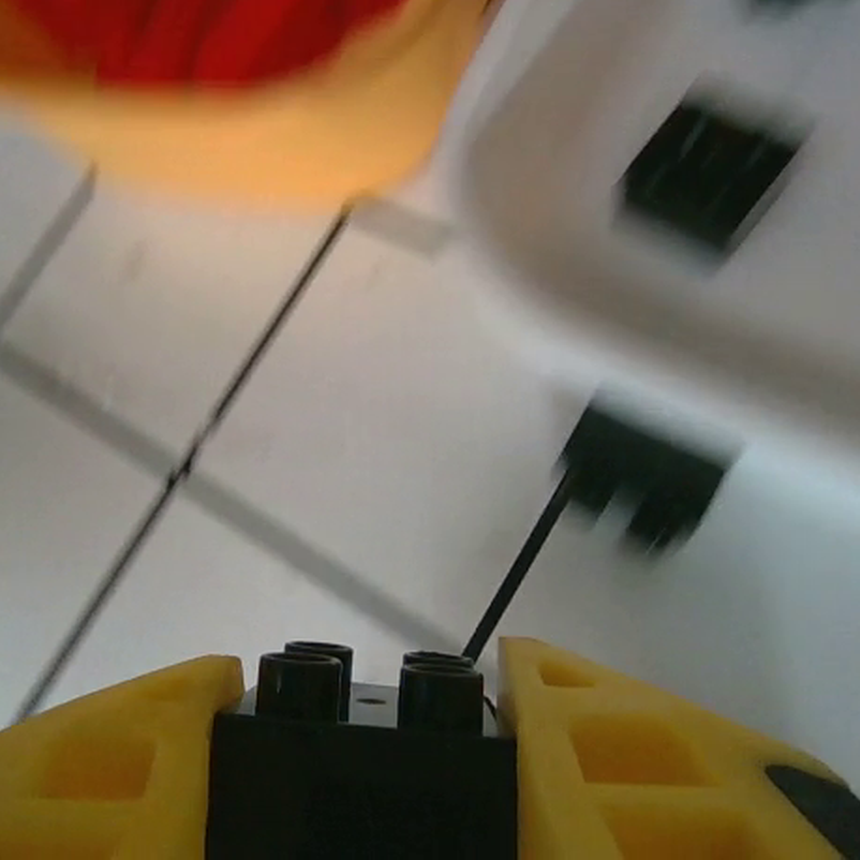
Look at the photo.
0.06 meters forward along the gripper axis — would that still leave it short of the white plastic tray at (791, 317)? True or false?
true
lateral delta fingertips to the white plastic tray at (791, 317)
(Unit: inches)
right 4.3 inches
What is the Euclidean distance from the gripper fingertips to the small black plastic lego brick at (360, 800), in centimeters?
approx. 2.3 centimeters
